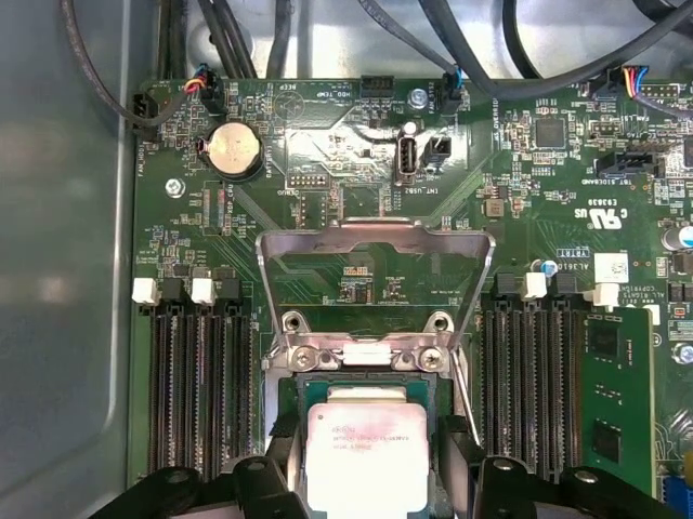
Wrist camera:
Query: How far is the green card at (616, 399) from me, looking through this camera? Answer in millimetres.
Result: Estimated at 139 millimetres.
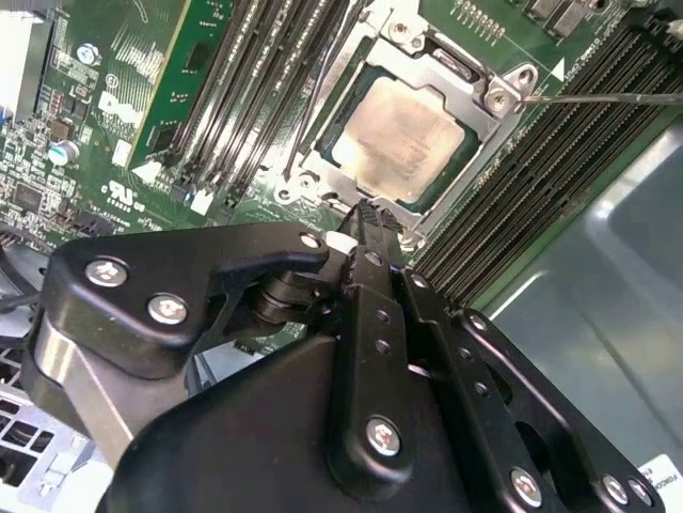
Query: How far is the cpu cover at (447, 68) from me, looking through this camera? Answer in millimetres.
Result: Estimated at 157 millimetres.
